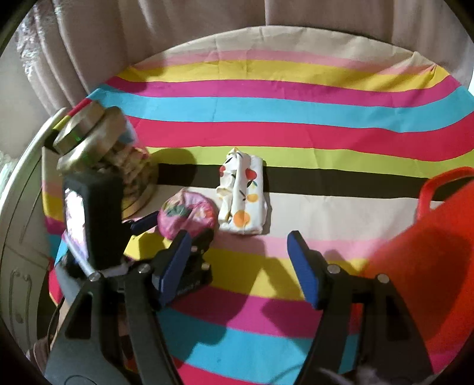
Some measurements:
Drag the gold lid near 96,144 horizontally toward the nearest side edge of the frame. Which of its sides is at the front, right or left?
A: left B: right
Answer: A
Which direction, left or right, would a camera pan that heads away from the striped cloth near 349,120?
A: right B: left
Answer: B
